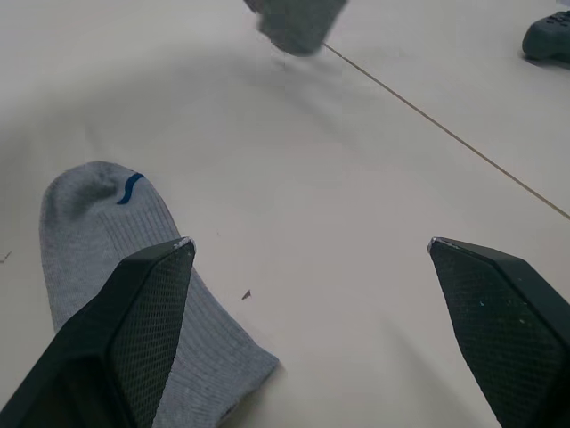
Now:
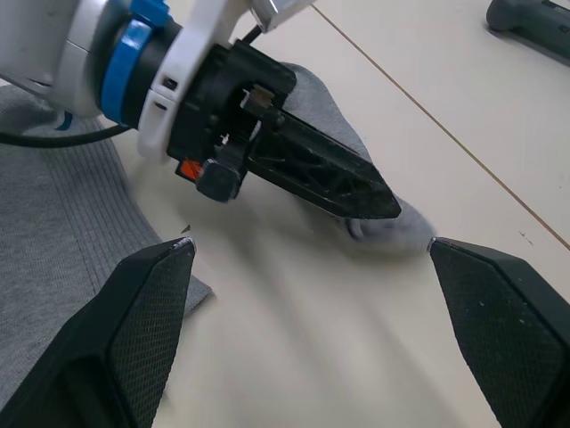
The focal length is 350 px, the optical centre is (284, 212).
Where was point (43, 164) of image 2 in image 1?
[108, 238]
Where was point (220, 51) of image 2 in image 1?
moved
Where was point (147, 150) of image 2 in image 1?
moved
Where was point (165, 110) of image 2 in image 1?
moved
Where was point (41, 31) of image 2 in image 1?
moved
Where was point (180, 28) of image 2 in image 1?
moved
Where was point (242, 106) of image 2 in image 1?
moved
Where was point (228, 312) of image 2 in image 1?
[298, 384]
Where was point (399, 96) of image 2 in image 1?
[445, 137]
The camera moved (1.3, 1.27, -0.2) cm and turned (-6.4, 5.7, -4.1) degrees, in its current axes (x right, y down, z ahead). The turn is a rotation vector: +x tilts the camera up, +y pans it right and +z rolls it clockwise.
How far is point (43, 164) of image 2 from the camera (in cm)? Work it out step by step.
Same point in image 1: (108, 238)
Lens distortion: small
With the camera's turn undone = (108, 238) rotated by (6.4, -5.7, 4.1) degrees = (62, 185)
Parallax in y = 185 - 164 = 21 px
Pixels from centre = 185 - 212 = -27 px
Depth = (focal length * move down - pixels from centre * move ahead) / parallax = (350 * 1.27 - (-27) * (-0.2)) / 21 = (444.5 - 5.4) / 21 = 439.1 / 21 = 20.9 cm
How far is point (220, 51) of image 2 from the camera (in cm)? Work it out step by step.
Same point in image 1: it moved, so can't triangulate
Depth: about 13.4 cm
